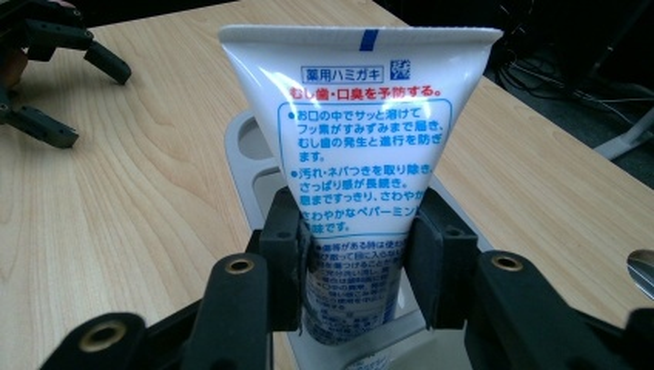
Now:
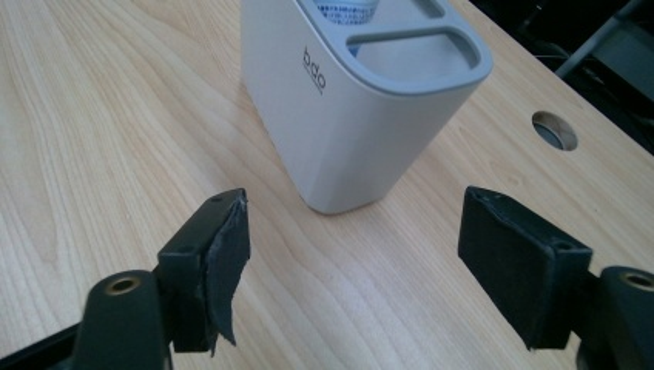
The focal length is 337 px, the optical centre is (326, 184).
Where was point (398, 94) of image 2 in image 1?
out of view
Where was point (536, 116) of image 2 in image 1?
[633, 254]
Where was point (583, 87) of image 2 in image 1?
out of view
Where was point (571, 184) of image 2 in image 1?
out of view
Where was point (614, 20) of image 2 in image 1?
out of view
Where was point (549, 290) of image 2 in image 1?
on the gripper
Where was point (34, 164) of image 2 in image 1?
out of view
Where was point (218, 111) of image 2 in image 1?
hidden
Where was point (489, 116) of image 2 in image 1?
[565, 268]
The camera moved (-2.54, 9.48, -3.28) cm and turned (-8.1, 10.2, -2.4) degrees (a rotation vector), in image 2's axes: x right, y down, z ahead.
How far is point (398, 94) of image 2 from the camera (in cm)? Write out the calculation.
Match in image 1: out of view, so can't triangulate
Depth by eye ≈ 12.3 cm
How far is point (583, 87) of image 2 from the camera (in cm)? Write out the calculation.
Match in image 1: out of view, so can't triangulate
Depth by eye ≈ 171.0 cm
